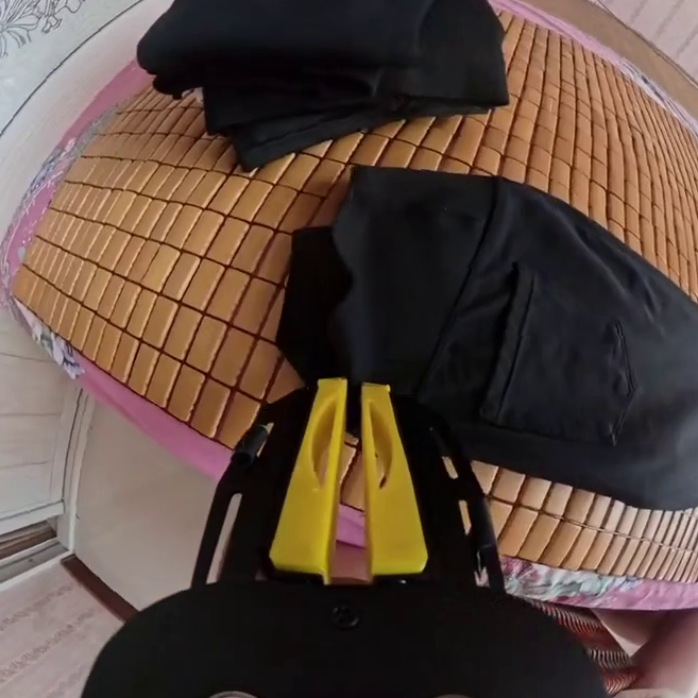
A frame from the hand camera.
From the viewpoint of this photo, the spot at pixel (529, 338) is 18.0 cm away.
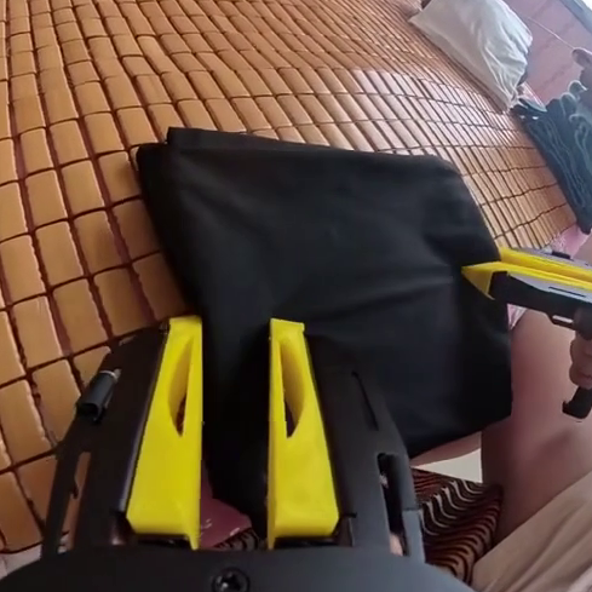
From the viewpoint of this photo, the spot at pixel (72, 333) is 14.6 cm away.
